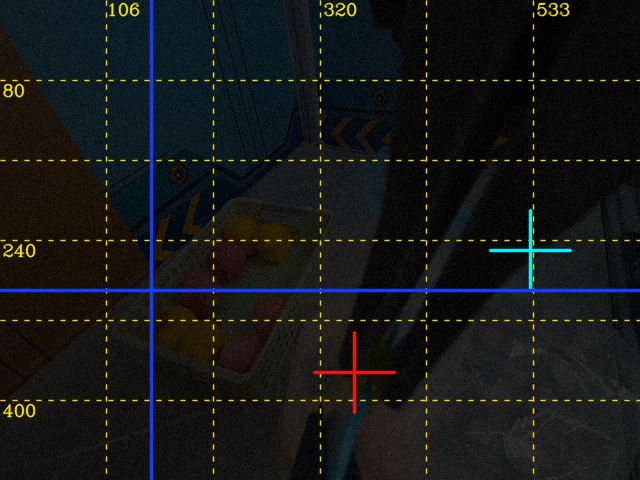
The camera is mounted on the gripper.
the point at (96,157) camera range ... 50.9 centimetres
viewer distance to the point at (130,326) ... 42.5 centimetres
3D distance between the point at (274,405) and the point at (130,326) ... 21.6 centimetres
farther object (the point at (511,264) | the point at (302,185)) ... The point at (302,185)
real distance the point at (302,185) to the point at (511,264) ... 73.1 centimetres
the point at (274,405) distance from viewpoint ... 39.3 centimetres
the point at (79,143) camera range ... 48.5 centimetres
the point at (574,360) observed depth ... 38.6 centimetres
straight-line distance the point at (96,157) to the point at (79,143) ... 2.9 centimetres
